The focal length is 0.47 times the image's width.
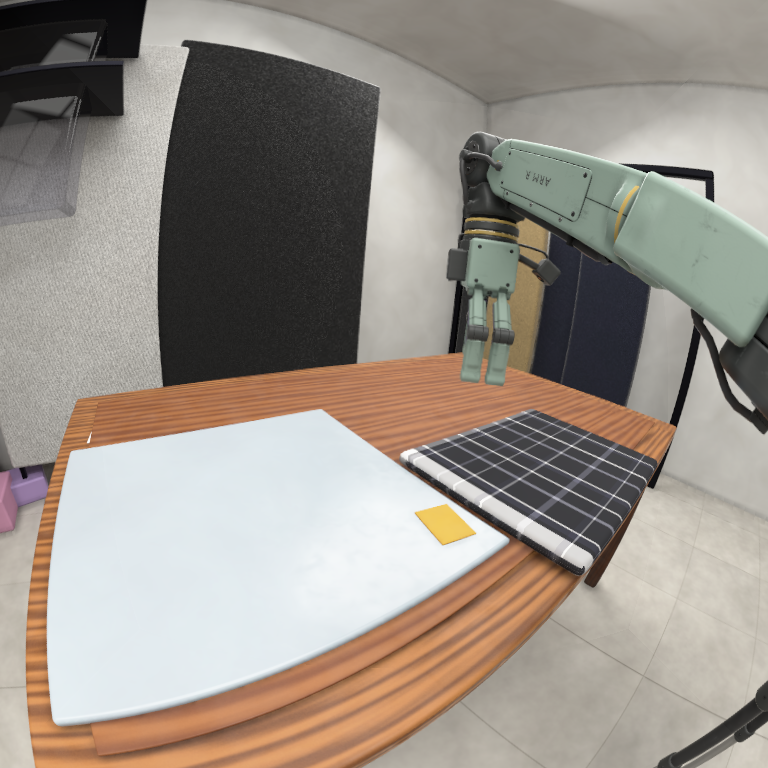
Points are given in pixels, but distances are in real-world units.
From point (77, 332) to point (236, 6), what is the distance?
226.2cm

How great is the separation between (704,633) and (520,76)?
382.9cm

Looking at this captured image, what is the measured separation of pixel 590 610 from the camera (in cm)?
106.6

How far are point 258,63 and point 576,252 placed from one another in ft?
7.731

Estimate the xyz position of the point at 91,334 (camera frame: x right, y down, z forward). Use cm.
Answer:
(-134.2, -22.7, 127.1)

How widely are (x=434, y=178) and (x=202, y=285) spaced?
6.971 feet

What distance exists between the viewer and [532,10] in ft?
4.060

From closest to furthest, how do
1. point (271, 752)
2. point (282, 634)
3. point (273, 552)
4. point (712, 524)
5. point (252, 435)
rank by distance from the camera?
point (271, 752)
point (282, 634)
point (273, 552)
point (252, 435)
point (712, 524)

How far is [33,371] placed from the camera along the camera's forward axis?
1113 mm

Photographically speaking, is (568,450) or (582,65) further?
(582,65)

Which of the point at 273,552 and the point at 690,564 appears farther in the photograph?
the point at 690,564

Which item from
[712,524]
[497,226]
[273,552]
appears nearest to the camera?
[497,226]

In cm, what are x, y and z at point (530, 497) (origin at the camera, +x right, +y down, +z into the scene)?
(24.2, 18.8, 54.5)

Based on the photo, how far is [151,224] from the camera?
1.304 meters

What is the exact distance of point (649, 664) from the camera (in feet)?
2.493

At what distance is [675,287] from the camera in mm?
142

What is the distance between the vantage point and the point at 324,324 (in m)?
2.076

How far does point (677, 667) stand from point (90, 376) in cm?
273.7

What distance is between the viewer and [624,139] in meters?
1.890

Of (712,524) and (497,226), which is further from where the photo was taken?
(712,524)

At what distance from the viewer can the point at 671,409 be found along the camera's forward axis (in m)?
2.021

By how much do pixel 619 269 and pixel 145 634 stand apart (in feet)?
8.530

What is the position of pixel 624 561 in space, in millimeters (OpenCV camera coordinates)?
(1140, 842, 1308)
